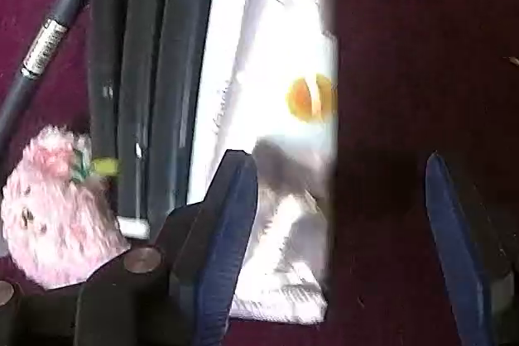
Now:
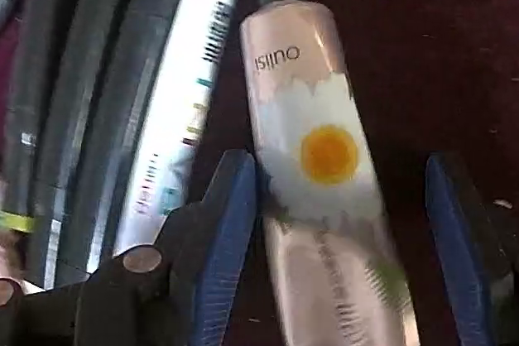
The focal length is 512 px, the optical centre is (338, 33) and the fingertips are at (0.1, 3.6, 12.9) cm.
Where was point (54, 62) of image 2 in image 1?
[119, 23]
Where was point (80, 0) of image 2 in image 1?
out of view
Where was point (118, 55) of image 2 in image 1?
[171, 4]
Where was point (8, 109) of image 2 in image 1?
[88, 73]
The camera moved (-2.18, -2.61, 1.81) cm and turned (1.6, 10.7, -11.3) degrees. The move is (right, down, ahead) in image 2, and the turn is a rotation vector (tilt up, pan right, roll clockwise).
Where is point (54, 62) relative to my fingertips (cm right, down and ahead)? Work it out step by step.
In image 1: (119, 23)
Lens distortion: too large to triangulate
Depth ≈ 14.0 cm
Right of the camera ≈ -8.8 cm
Down from the camera ≈ 0.9 cm
Offset = (right, down, depth) − fingertips = (-8.8, 0.9, 14.0) − (0.1, 3.6, 12.9) = (-8.9, -2.7, 1.1) cm
If I closed now, would that point be between the fingertips? no
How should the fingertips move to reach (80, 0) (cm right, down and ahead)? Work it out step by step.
In image 1: out of view, so can't triangulate
Depth ≈ 14.3 cm
Right of the camera ≈ -7.9 cm
Down from the camera ≈ -1.0 cm
Offset = (right, down, depth) − fingertips = (-7.9, -1.0, 14.3) − (0.1, 3.6, 12.9) = (-8.0, -4.6, 1.4) cm
If I closed now, would that point be between the fingertips? no
